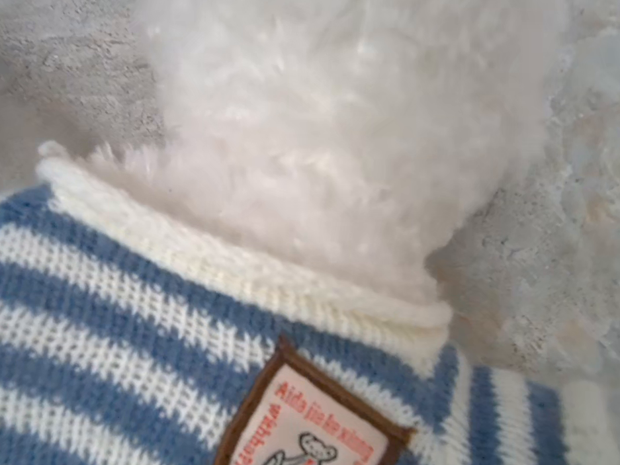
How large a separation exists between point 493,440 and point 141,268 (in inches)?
3.04

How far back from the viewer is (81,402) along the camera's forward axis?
7.1 cm

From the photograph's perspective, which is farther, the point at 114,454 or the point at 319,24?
the point at 319,24

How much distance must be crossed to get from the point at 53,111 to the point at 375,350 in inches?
7.50

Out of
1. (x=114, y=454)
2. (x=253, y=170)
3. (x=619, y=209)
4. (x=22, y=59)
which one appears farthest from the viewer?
(x=22, y=59)

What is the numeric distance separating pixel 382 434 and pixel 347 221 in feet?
0.13

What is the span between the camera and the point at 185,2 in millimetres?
116

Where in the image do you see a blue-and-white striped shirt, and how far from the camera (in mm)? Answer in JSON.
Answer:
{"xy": [58, 365], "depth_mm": 72}

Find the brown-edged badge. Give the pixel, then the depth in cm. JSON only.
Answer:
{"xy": [303, 454], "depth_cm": 7.7}

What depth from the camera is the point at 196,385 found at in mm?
75

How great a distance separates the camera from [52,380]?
7.1cm

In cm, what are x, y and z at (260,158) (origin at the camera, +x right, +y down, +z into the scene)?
(-1.1, -1.4, 9.6)

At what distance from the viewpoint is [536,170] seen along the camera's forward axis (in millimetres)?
196

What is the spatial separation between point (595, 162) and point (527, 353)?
78 millimetres

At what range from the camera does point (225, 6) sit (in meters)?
0.11

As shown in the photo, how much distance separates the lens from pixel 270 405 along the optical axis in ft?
0.25

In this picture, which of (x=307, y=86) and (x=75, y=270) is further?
(x=307, y=86)

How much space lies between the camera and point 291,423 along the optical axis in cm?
7.6

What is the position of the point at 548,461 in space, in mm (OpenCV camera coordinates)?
(47, 43, 91)
